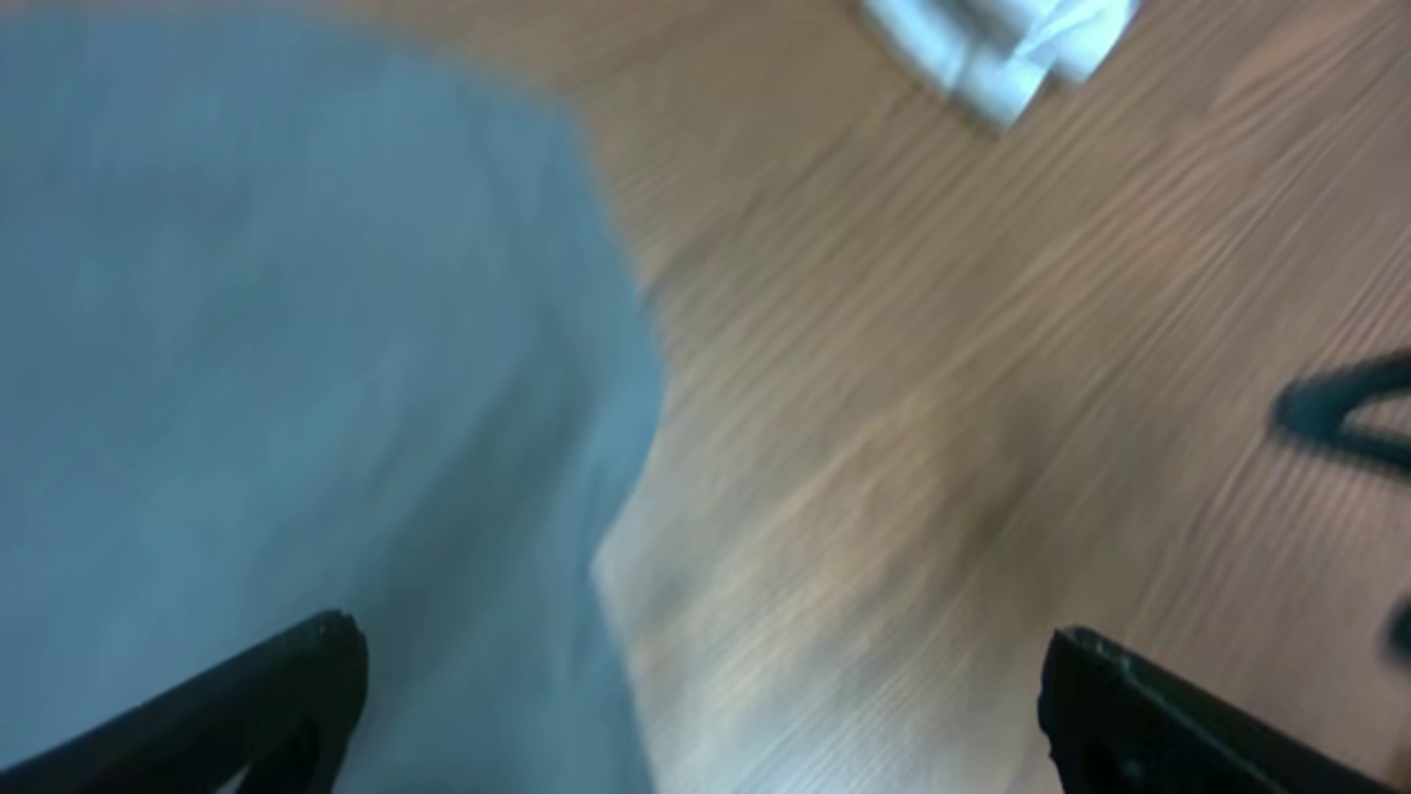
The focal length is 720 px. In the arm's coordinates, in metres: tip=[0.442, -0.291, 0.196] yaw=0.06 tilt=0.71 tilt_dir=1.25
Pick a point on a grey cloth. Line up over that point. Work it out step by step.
Grey cloth: pixel (331, 378)
Going straight down, the gripper lands at: (550, 576)
Gap right in the picture ≈ -0.087 m
Gap up in the picture ≈ 0.073 m
Picture right, in the arm's axes = (cos(yaw), sin(yaw)) = (cos(0.06), sin(0.06)) = (0.998, 0.060)
Picture up, in the arm's axes = (-sin(yaw), cos(yaw)) = (-0.060, 0.998)
Move = gap right × picture right + gap up × picture up = -0.087 × (0.998, 0.060) + 0.073 × (-0.060, 0.998) = (-0.091, 0.068) m
New position = tip + move = (0.442, -0.291) + (-0.091, 0.068) = (0.351, -0.223) m
Length of the move = √((-0.091)² + 0.068²) = 0.114 m
Already lined up (within 0.02 m)? 0.114 ≥ 0.02, so no
